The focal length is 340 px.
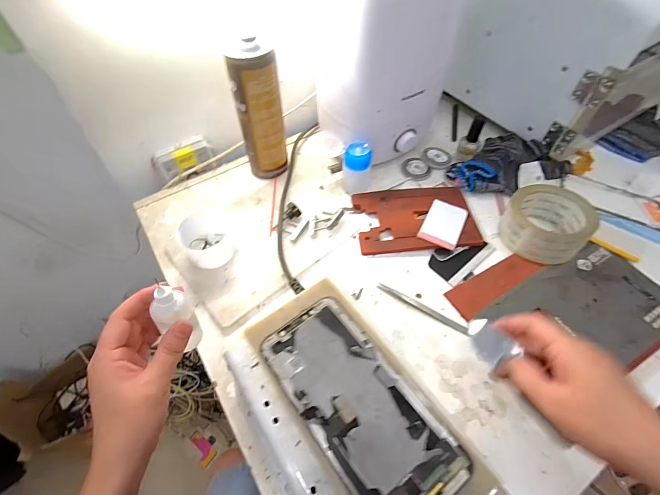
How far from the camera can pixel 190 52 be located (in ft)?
1.482

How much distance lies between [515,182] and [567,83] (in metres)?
0.143

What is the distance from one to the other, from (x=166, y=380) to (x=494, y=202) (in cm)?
49.1

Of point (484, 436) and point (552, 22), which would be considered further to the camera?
point (552, 22)

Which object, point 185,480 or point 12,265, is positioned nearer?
point 12,265

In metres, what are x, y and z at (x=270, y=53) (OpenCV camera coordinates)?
(-0.074, -0.237, 0.402)

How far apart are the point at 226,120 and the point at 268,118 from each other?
0.369 feet

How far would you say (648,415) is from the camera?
24.1 cm

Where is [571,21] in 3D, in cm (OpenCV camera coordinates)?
(30.8, -29.0, 44.1)

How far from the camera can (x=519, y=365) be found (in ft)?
0.975

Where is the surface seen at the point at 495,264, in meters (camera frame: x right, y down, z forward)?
(0.217, 0.022, 0.454)

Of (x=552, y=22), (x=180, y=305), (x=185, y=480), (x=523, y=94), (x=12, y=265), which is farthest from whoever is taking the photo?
(x=185, y=480)

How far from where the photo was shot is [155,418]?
26.6 centimetres

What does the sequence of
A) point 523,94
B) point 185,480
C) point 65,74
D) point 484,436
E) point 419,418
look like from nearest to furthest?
point 419,418, point 484,436, point 65,74, point 523,94, point 185,480

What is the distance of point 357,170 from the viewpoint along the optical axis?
0.502 metres

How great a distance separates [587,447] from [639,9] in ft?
1.495

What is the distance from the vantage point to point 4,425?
0.817 m

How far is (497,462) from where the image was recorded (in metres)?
0.333

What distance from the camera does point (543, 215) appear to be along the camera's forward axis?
492 millimetres

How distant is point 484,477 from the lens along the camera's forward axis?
200mm

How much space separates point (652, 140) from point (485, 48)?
32.6 cm

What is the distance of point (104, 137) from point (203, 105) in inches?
5.83

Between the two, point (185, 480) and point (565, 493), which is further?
point (185, 480)
